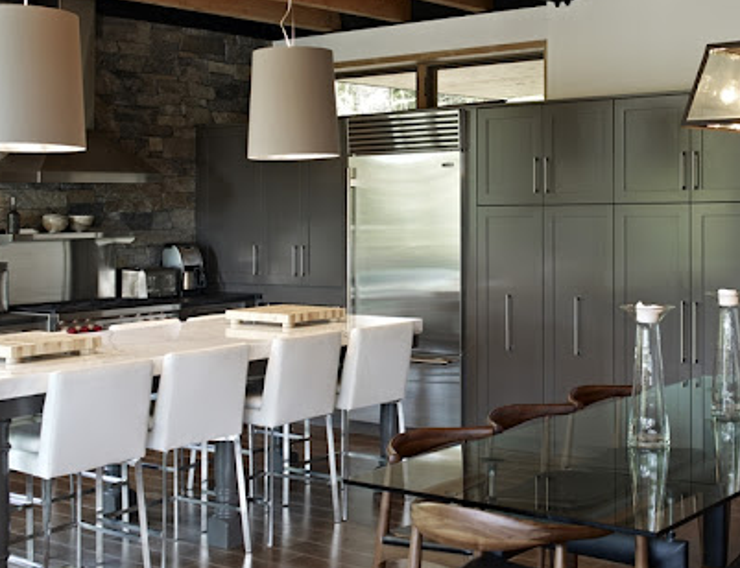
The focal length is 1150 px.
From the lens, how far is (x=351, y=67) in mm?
8470

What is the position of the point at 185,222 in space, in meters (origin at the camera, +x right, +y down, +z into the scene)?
(-1.36, -0.46, 8.57)

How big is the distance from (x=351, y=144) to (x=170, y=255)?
5.23ft

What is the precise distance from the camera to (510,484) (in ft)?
10.3

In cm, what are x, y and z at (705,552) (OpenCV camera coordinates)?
(131, 105, 444)

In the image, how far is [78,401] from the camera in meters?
4.24

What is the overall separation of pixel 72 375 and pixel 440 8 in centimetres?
459

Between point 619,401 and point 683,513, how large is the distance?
174 centimetres

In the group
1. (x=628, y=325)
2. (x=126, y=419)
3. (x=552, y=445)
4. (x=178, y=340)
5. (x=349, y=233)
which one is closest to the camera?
(x=552, y=445)

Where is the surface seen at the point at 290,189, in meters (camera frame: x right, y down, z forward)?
(-0.55, -0.66, 8.02)

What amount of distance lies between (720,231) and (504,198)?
139cm

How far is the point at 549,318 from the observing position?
6.82m

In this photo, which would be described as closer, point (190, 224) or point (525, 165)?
point (525, 165)

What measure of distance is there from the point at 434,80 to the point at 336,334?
3185 millimetres

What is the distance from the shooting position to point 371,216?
7.57 m

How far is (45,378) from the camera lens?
4211mm

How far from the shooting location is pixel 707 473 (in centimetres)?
317

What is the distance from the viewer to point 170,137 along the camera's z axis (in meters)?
8.34

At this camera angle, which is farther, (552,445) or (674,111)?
(674,111)

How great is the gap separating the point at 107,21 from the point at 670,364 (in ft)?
14.4

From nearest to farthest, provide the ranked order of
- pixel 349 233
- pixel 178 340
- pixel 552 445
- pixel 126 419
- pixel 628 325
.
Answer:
1. pixel 552 445
2. pixel 126 419
3. pixel 178 340
4. pixel 628 325
5. pixel 349 233

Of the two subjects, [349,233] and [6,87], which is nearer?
[6,87]

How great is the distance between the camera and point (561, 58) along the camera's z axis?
7.22 meters
